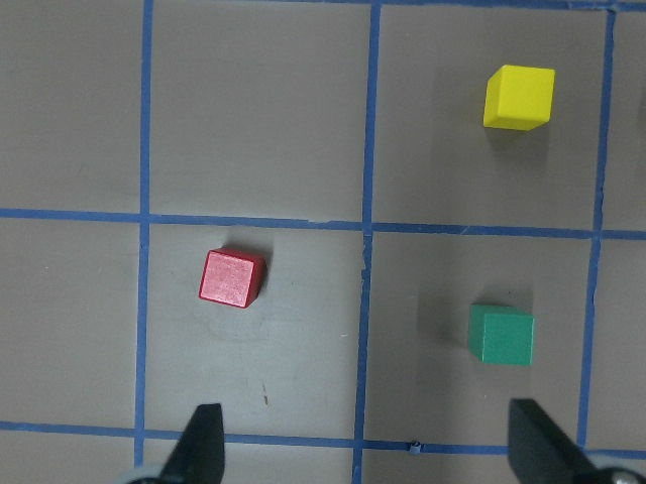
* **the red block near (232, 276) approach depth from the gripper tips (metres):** 0.289
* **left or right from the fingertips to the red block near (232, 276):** left
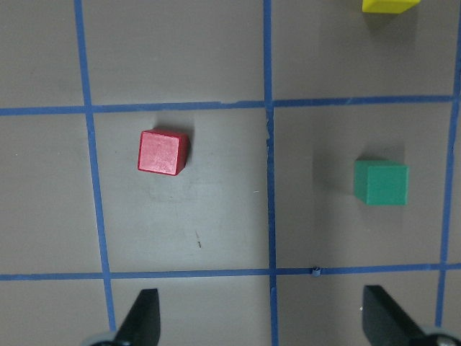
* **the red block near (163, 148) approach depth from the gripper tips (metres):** 0.243
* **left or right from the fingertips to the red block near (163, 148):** left
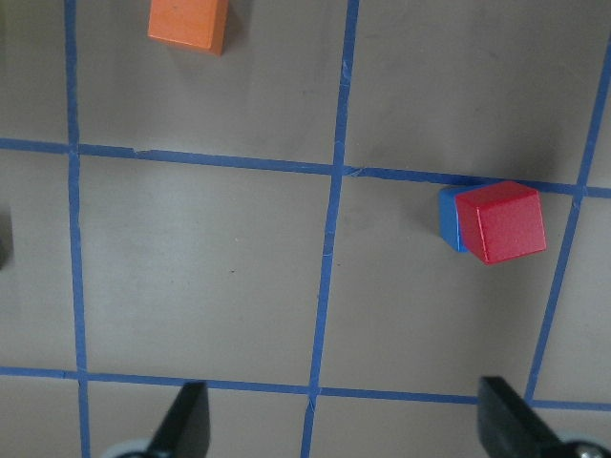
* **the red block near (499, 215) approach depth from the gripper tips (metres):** 0.183
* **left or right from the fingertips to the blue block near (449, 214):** right
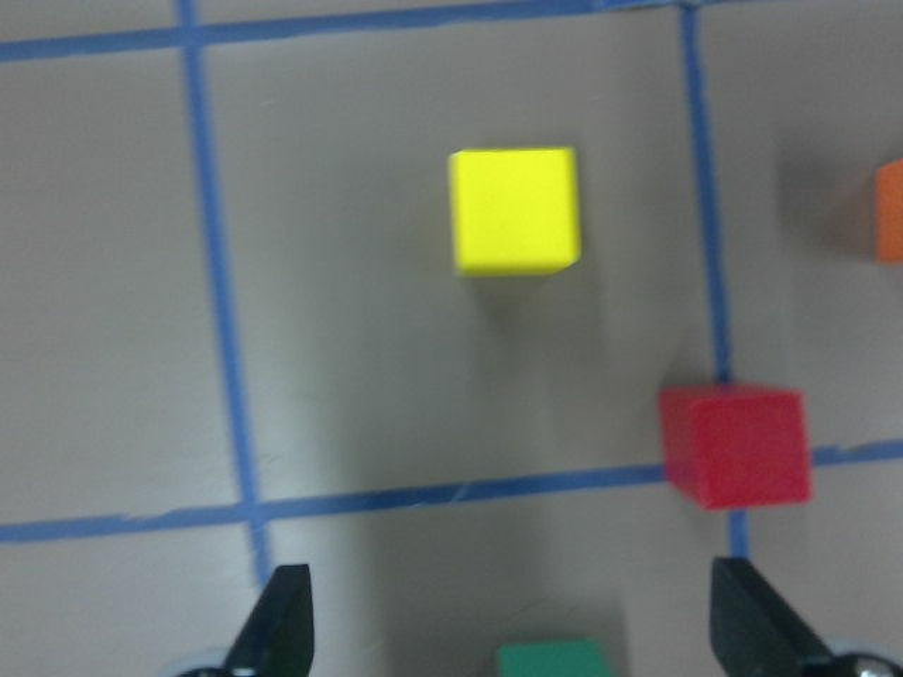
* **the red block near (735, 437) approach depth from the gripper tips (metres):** 0.122
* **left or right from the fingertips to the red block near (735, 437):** right
